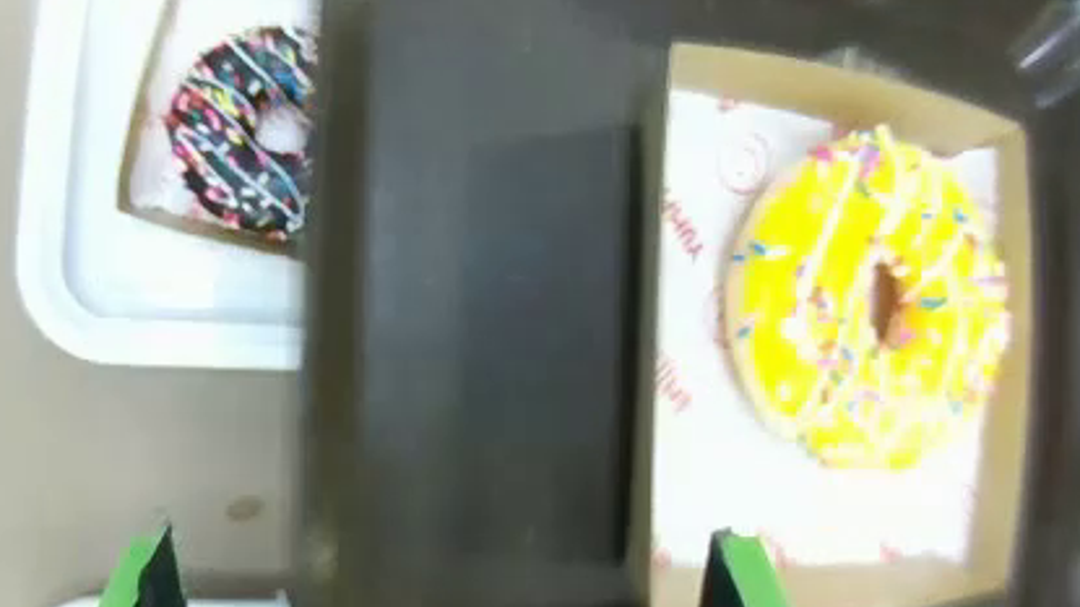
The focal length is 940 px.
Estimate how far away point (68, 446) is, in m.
0.41
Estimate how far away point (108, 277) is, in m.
0.40
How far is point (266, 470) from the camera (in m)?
0.43
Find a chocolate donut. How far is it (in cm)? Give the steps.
Position in the image: (251, 186)
Endpoints: (234, 228), (243, 33)
Apparent size = √((243 - 234)² + (228 - 33)²) = 195 px
Real size ≈ 8.5 cm
Distance from the camera = focal length × real size / apparent size = 940 × 8.5 / 195 = 41.0 cm
